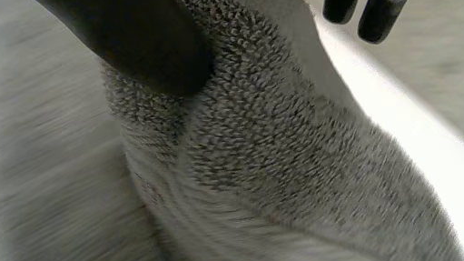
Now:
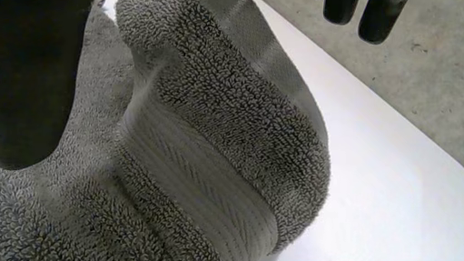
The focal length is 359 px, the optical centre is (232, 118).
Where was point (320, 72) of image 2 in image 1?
[461, 162]
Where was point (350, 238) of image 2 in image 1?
out of view
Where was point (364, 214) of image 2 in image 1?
out of view
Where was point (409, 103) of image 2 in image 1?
out of view
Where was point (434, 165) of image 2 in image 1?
out of view
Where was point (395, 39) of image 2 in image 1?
out of view
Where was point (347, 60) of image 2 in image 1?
out of view
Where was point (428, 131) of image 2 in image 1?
out of view
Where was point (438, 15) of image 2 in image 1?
out of view
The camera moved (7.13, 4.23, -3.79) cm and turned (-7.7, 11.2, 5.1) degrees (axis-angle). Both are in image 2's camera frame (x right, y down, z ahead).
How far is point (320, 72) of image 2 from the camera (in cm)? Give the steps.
Match in image 1: (461, 162)
Lens distortion: small
With the camera's turn undone = (461, 162) rotated by (7.7, -11.2, -5.1) degrees = (372, 96)
Disparity in x = 372 - 320 = 52 px
Pixels from centre = 372 - 232 = 140 px
Depth = (focal length * move right - pixels from centre * move ahead) / disparity = (359 * 7.13 - 140 * (-3.79)) / 52 = (2559.67 - (-530.6)) / 52 = 3090.27 / 52 = 59.4 cm
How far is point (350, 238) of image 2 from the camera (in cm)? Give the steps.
Match in image 1: out of view, so can't triangulate
Estimated depth ~ 29.7 cm
